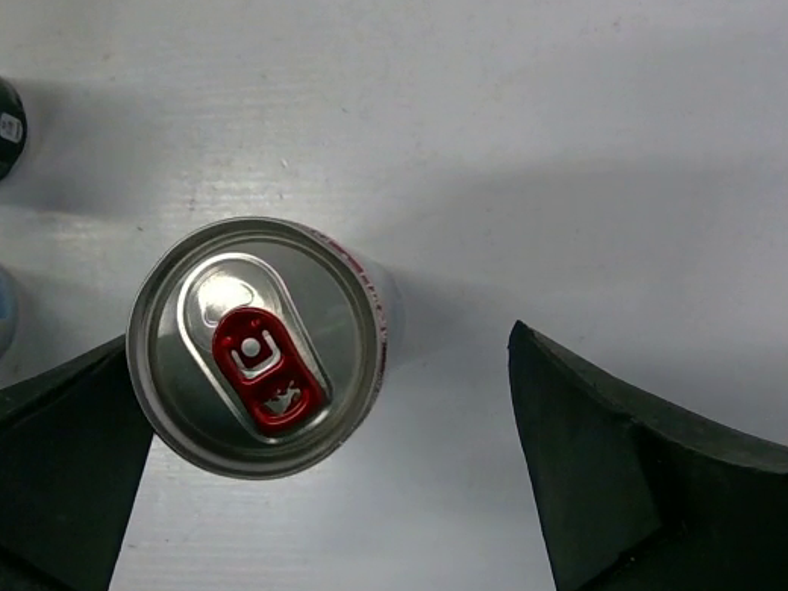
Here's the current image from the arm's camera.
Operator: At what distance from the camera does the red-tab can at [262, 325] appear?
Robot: 11.5cm
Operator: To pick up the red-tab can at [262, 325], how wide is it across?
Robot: 5.0cm
